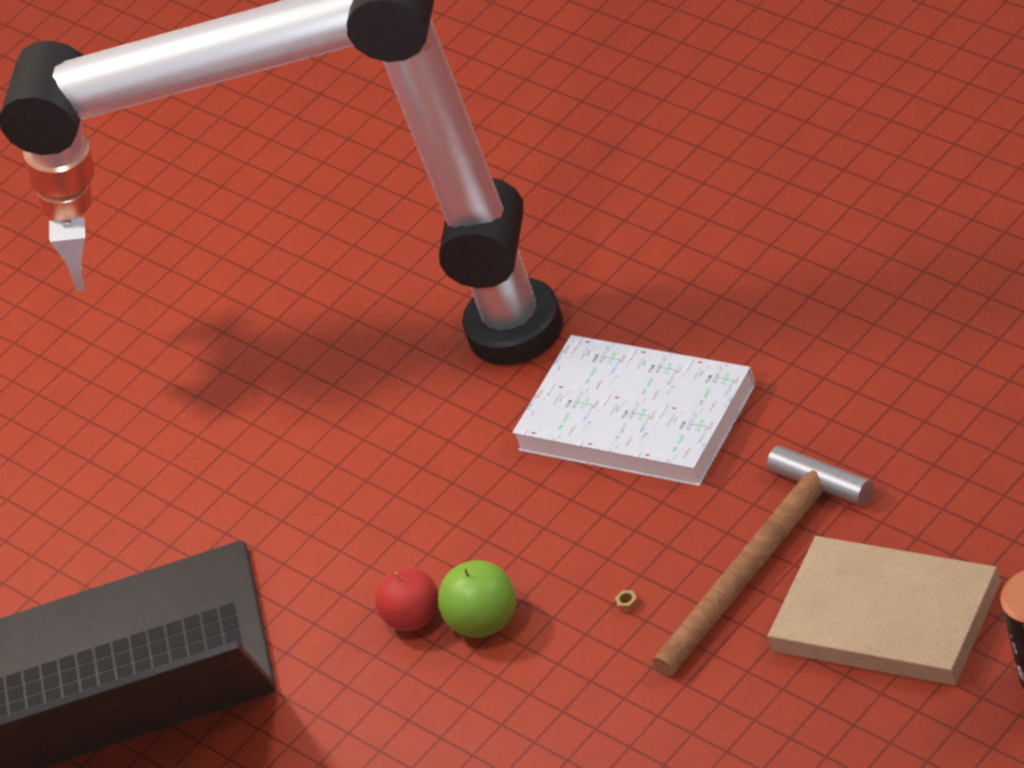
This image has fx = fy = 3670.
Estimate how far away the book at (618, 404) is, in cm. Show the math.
Physical size ≈ 21.2 cm
Endpoints: (538, 389), (731, 427)
Apparent size = √((731 - 538)² + (427 - 389)²) = 197 px
Depth = focal length × physical size / apparent size = 3670 × 21.2 / 197 = 394.9 cm
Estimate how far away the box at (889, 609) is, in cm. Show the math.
Physical size ≈ 19.1 cm
Endpoints: (789, 591), (980, 627)
Apparent size = √((980 - 789)² + (627 - 591)²) = 194 px
Depth = focal length × physical size / apparent size = 3670 × 19.1 / 194 = 361.3 cm
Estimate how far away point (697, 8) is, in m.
4.200
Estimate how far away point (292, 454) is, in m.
3.858
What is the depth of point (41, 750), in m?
3.578
